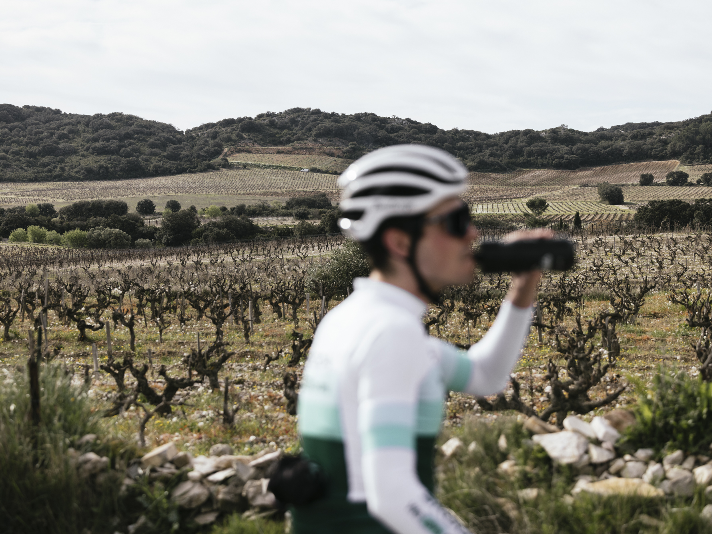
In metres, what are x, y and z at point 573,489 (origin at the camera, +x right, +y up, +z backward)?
(1.72, -1.75, -4.75)

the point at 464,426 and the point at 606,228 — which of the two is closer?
the point at 464,426

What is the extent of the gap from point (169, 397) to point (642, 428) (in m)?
7.62

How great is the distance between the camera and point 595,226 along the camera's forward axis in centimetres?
7795

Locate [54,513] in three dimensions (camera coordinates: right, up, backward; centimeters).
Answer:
(-233, -190, -455)

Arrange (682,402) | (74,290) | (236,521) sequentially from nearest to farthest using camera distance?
(236,521), (682,402), (74,290)

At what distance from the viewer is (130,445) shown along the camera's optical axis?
5.57 metres

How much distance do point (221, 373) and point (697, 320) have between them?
14.1m

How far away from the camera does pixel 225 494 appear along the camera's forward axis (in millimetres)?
5177

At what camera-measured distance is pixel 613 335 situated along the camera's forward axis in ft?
50.7

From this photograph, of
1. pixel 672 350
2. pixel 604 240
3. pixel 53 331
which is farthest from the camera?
pixel 604 240

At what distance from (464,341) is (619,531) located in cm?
1525

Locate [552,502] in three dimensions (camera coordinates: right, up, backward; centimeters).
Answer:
(140, -168, -428)

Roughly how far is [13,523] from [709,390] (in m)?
5.78

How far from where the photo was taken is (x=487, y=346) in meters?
2.43

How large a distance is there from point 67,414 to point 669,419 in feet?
17.7

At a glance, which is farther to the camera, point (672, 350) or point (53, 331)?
point (53, 331)

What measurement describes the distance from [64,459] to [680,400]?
5210 millimetres

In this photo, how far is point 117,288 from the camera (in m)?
34.7

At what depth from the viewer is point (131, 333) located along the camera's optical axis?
1866 cm

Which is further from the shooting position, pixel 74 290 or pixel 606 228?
pixel 606 228

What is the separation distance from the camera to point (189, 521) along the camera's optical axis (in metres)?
5.03

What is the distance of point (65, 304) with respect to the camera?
24607 millimetres
